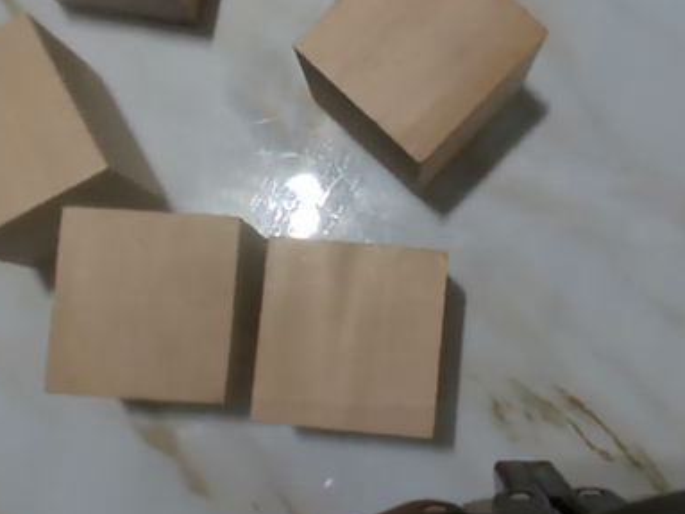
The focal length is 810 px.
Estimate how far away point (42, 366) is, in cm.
31.7
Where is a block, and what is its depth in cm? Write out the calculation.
Pixel: (347, 368)
Opposite edges: (342, 431), (359, 243)
Apparent size = sqrt((359 - 342)^2 + (431 - 243)^2) = 189 px
Real size: about 6.0 cm
Distance from the camera = focal length * real size / apparent size = 810 * 6.0 / 189 = 25.7 cm
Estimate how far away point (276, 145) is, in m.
0.32
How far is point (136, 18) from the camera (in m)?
0.33
